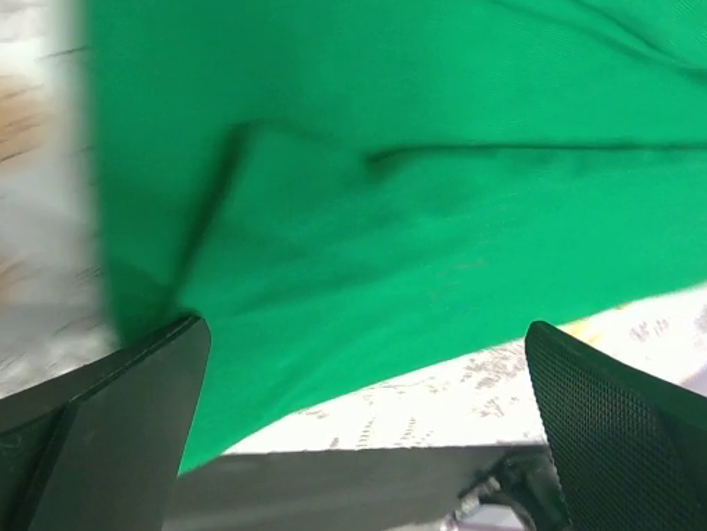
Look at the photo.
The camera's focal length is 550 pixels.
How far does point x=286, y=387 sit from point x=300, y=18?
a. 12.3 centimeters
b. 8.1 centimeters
a.

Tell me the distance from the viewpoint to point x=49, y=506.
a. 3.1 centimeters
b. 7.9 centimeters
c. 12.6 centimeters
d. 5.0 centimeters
b.

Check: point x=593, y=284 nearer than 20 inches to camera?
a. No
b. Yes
b.

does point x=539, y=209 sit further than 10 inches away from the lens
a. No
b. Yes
a.

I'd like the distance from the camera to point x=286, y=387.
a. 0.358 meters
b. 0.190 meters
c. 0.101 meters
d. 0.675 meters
b.

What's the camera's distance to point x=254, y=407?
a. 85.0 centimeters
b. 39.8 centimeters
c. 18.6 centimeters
c.

